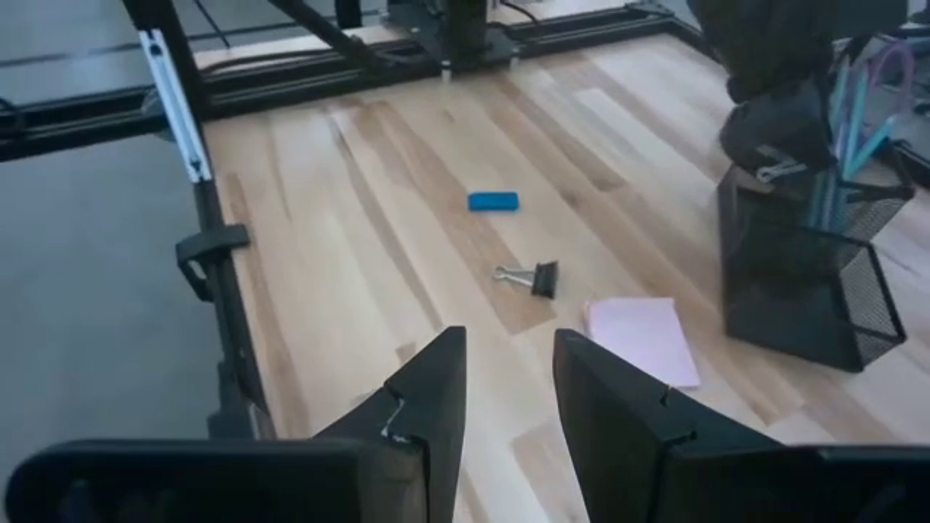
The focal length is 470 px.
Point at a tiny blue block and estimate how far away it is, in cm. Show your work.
Position in the image: (486, 202)
Endpoints: (468, 201), (518, 201)
Apparent size = 518 - 468 = 50 px
Real size ≈ 5.0 cm
Depth = focal length × real size / apparent size = 470 × 5.0 / 50 = 47.0 cm
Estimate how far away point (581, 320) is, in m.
0.394
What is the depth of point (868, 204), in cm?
37.9
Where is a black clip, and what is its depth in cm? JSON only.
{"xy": [205, 247], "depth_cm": 41.3}
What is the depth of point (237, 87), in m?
0.579
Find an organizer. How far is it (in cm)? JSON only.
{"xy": [808, 304], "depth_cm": 40.6}
